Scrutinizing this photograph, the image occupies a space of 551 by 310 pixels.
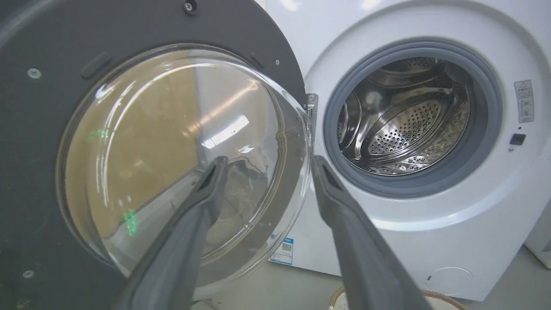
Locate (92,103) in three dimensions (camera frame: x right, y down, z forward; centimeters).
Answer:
(-15.5, -4.0, 17.5)

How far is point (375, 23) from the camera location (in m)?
0.373

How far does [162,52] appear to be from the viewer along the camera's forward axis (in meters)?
0.205

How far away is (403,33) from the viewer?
36.9 centimetres

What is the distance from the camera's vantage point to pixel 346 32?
384 millimetres

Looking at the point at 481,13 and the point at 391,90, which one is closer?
the point at 481,13

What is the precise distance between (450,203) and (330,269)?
0.359 metres

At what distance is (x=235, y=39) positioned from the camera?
0.253 m

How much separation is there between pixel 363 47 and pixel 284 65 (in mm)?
181

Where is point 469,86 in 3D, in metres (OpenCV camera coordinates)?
(0.375, -0.122, 0.384)

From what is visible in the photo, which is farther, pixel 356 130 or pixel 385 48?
pixel 356 130

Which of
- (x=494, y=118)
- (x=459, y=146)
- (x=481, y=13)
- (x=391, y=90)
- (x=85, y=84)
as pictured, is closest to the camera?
(x=85, y=84)

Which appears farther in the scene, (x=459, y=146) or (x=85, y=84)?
(x=459, y=146)

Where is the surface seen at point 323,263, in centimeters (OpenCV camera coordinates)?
(14.4, 32.9, 60.4)

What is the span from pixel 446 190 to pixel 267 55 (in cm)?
47.7

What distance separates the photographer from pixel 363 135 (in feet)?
2.669

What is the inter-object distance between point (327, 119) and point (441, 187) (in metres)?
0.296

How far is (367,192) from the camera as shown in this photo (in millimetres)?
503

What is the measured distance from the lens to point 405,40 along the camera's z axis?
14.72 inches

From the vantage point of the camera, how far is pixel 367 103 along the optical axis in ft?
2.526

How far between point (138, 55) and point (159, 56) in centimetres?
1.9

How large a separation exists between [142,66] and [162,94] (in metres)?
0.031

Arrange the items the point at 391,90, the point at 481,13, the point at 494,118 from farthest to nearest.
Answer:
the point at 391,90 → the point at 494,118 → the point at 481,13
